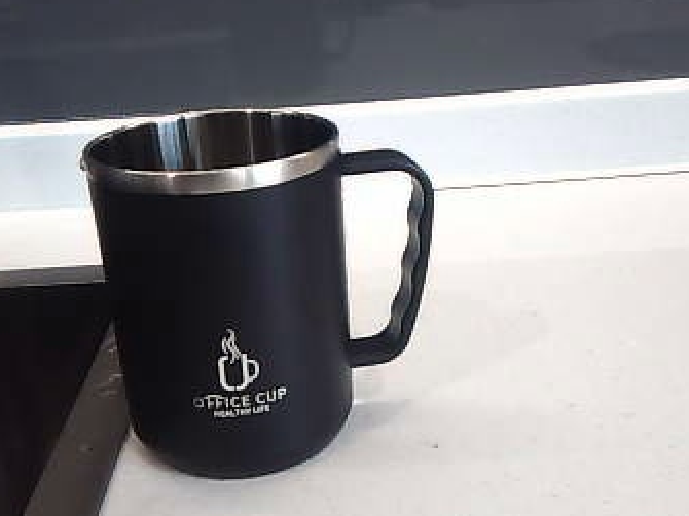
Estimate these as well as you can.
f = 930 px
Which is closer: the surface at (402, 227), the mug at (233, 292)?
the mug at (233, 292)
